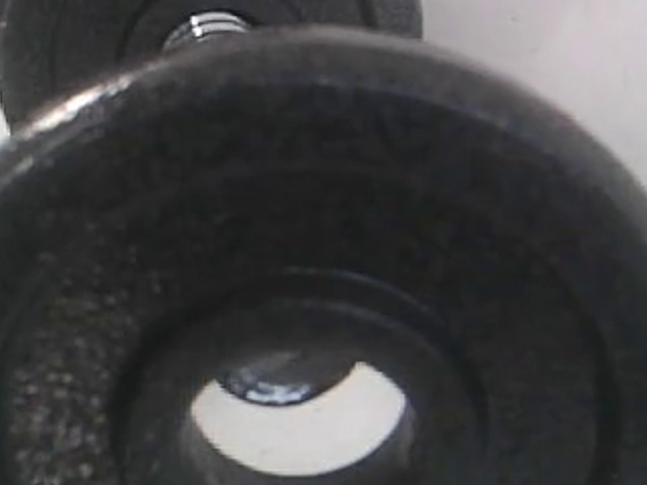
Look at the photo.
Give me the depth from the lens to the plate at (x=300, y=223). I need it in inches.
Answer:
Approx. 3.6 inches
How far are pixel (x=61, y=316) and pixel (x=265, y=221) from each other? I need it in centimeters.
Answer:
Approx. 2.1 centimeters
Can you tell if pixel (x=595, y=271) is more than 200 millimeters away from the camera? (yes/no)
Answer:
No
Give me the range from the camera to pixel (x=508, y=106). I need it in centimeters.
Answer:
Approx. 9.1 centimeters
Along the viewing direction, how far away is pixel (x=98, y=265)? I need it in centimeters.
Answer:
Approx. 9.2 centimeters
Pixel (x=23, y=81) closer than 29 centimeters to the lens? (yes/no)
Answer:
Yes
